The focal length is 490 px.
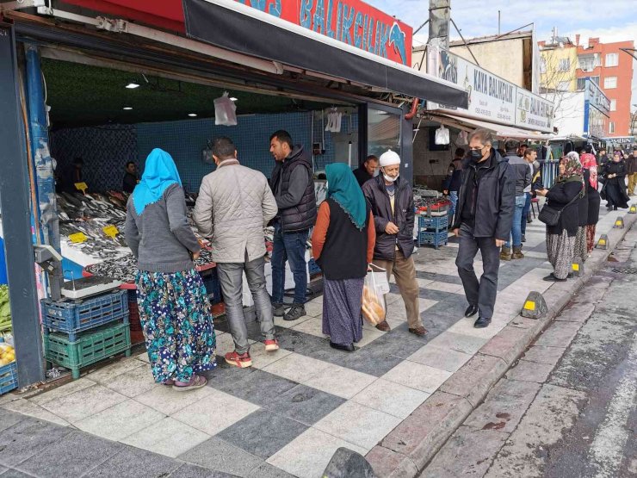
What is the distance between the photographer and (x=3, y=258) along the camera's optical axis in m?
3.76

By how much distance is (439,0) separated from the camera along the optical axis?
10.1m

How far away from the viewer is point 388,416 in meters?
3.45

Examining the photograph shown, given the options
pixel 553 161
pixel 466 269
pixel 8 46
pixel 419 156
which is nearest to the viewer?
pixel 8 46

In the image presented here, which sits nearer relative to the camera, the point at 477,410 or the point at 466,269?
the point at 477,410

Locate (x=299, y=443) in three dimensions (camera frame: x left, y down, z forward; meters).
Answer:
(0.12, 1.30, 3.11)

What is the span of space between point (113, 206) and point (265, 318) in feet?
13.7

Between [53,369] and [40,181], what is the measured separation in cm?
154

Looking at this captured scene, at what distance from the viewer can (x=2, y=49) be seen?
338 cm

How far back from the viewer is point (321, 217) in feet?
14.0

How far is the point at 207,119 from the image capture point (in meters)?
11.0

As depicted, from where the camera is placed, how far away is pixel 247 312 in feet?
18.7

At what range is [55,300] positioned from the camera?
3.93 metres

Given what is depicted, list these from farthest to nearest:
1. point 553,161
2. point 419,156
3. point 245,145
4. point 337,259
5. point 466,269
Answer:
point 553,161
point 419,156
point 245,145
point 466,269
point 337,259

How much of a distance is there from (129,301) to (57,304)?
0.98 m

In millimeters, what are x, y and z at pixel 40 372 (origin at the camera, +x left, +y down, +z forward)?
(2198, 1053, 3879)

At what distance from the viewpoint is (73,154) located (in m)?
13.2

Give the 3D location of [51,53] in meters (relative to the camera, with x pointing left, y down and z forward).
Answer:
(2.12, -1.47, 3.90)

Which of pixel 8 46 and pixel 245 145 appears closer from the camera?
pixel 8 46

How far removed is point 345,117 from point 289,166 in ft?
13.8

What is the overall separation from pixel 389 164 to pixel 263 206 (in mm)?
1249

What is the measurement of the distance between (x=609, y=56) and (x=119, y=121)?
6385 centimetres
